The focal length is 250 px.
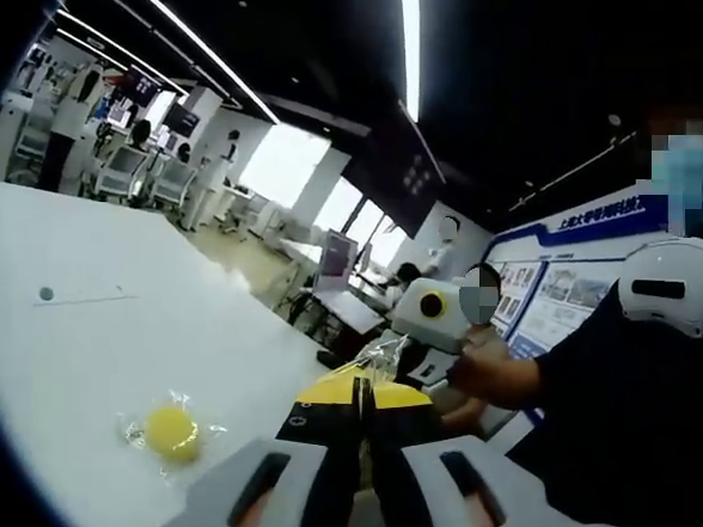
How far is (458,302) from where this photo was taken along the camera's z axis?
0.220m

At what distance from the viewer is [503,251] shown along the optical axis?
3384mm

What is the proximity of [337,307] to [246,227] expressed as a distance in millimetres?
4243

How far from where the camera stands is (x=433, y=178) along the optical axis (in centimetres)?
107.1

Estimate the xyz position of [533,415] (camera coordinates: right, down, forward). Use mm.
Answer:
(1146, 983, 1078)

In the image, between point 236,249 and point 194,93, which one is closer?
point 236,249

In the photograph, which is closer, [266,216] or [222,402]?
[222,402]

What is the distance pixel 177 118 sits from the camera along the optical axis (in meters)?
2.329

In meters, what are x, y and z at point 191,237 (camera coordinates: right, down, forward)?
(-2.259, -0.359, 3.051)

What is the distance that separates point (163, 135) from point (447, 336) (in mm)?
3821

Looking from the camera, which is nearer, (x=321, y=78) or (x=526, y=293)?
(x=526, y=293)

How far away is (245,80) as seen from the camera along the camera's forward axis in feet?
11.521

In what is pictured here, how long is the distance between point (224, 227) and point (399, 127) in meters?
4.249

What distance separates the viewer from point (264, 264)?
395.0cm

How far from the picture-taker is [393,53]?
191.8 cm

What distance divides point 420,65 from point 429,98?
0.927 m

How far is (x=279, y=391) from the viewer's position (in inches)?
18.89

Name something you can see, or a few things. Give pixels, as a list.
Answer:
- bag (383,351)
